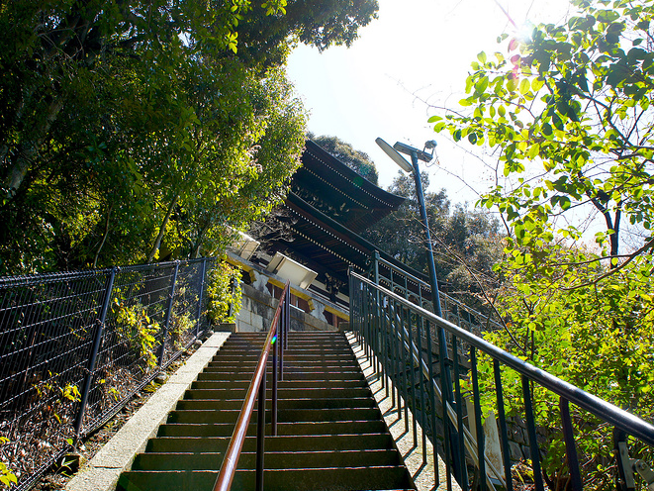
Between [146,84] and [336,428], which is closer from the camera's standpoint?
[336,428]

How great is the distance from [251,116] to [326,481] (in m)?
4.56

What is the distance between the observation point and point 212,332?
6.53 metres

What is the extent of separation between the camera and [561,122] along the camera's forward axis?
2200mm

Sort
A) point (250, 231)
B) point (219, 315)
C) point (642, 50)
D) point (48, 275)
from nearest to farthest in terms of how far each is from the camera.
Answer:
point (642, 50), point (48, 275), point (219, 315), point (250, 231)

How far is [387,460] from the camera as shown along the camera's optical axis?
2.78 metres

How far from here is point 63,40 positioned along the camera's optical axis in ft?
14.8

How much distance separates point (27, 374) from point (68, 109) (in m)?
2.46

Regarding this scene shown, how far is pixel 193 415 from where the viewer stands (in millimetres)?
3655

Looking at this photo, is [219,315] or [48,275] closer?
[48,275]

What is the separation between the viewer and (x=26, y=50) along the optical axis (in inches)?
140

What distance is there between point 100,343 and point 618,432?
11.6ft

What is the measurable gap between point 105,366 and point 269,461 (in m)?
1.73

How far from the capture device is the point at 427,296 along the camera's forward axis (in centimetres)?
1831

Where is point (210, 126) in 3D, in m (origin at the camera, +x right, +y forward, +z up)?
(-1.47, 5.03, 1.50)

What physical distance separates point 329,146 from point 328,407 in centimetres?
2846

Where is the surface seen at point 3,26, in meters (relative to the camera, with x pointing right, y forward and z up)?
(-2.67, 3.28, 1.81)

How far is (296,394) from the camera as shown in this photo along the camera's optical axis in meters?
3.93

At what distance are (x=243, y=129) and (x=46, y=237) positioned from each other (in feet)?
9.74

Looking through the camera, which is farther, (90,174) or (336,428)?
(90,174)

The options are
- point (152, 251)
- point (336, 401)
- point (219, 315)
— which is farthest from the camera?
point (219, 315)

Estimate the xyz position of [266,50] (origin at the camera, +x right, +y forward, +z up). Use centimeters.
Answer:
(-152, 999, 487)

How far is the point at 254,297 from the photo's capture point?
9741mm
